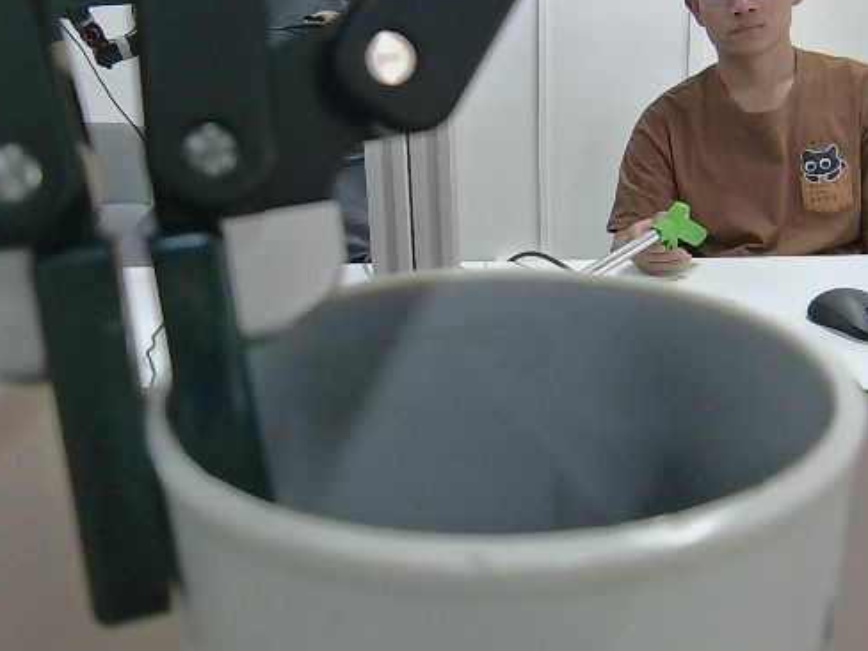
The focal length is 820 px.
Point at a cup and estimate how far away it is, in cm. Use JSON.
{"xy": [555, 482], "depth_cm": 14.2}
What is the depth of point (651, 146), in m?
1.523
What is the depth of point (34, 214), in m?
0.090
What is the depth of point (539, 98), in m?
2.426
